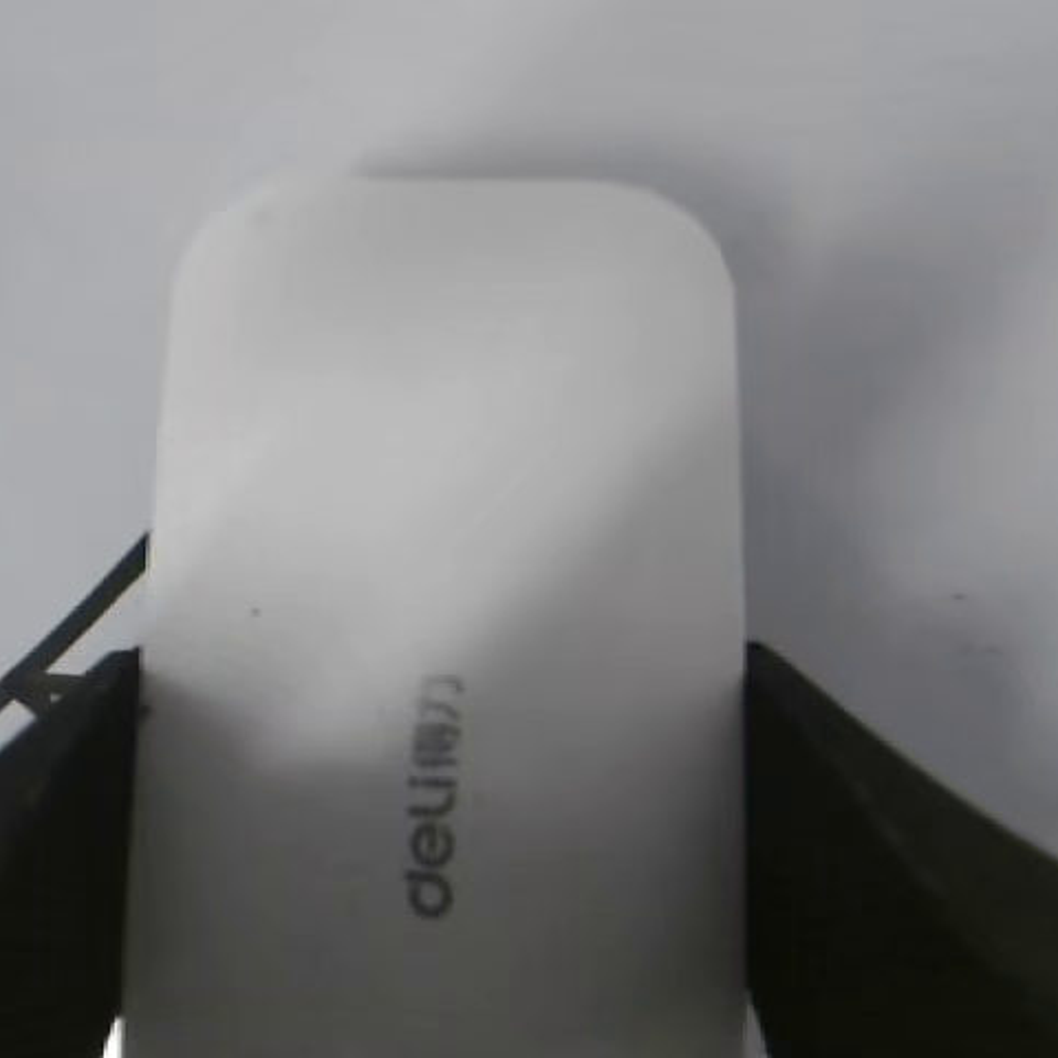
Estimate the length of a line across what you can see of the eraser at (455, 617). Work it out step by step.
Real size ≈ 6.1 cm
Opposite edges: (148, 617), (743, 617)
Size in pixels = 743 - 148 = 595 px
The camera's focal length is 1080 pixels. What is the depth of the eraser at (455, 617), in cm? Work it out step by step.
Distance = focal length · real size / size in pixels = 1080 · 6.1 / 595 = 11.1 cm
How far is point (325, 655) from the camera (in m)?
0.108
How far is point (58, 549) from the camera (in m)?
0.171
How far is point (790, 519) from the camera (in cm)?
16.3
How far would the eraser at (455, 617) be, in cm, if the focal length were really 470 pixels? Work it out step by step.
Distance = focal length · real size / size in pixels = 470 · 6.1 / 595 = 4.8 cm
